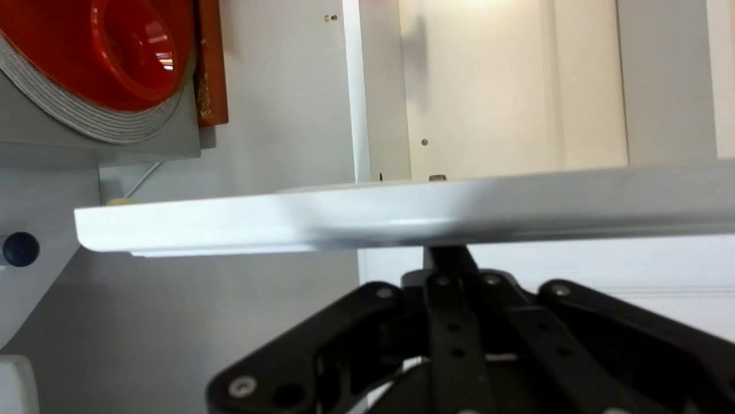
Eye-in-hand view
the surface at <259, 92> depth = 0.858 m
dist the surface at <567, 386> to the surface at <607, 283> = 0.362 m
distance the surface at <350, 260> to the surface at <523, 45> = 0.494 m
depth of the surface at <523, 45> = 0.710 m
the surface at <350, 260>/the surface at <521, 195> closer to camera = the surface at <521, 195>
